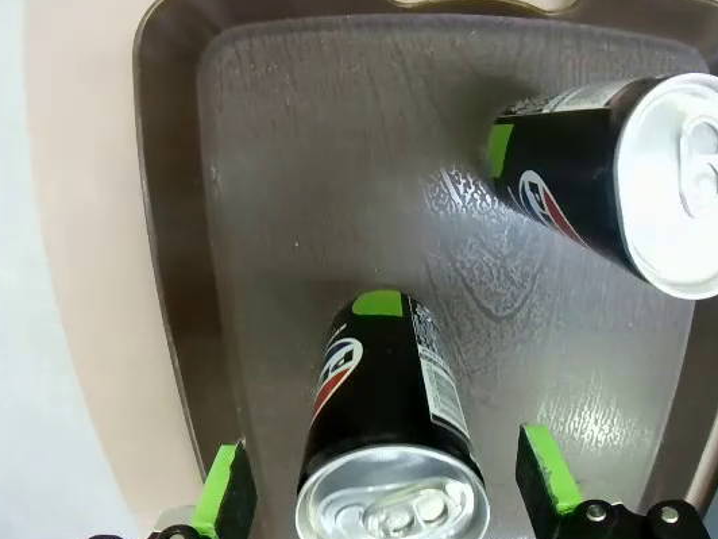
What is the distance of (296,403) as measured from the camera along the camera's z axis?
9.48 inches

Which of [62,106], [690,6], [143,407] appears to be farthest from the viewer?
[143,407]

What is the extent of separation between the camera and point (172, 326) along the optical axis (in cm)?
20.6

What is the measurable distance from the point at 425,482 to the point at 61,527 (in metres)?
0.334

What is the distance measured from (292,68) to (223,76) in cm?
3.0

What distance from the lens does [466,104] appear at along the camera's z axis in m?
0.196

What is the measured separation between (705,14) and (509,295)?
16.8 cm

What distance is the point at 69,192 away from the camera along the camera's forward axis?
0.692 feet

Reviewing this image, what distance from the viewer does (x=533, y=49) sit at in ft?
0.616

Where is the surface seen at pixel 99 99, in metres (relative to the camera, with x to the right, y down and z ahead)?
(-0.121, -0.081, 0.197)

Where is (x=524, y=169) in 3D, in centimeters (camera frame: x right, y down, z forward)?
(5.3, -3.3, 14.8)

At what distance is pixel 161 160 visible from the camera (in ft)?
0.625

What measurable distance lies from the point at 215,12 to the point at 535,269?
18.1cm

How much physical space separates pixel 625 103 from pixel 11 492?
1.405 feet

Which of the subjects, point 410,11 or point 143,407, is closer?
point 410,11

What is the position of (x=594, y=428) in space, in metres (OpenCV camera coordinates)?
(0.133, 0.089, 0.243)

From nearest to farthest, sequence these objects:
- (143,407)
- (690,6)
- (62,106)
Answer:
(690,6) → (62,106) → (143,407)

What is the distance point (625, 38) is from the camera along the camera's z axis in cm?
18.3

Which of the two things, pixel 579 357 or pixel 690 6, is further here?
pixel 579 357

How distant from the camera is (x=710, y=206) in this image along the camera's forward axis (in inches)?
3.56

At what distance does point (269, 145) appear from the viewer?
0.203m

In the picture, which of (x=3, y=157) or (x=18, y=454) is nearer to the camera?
(x=3, y=157)

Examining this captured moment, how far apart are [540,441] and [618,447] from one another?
0.177 m
